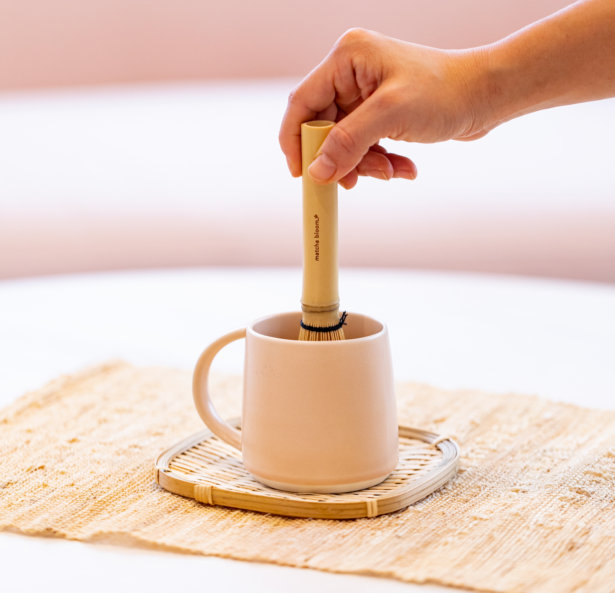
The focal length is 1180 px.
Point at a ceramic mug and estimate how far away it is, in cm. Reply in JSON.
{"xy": [310, 405], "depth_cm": 67.0}
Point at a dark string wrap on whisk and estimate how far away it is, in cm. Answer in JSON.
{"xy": [326, 328], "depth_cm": 68.9}
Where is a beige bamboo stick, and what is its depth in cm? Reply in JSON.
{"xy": [319, 243], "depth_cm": 68.0}
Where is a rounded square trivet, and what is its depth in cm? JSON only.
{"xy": [238, 487], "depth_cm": 69.6}
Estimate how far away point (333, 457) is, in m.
0.673
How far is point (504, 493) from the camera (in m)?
0.699
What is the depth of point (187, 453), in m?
0.748
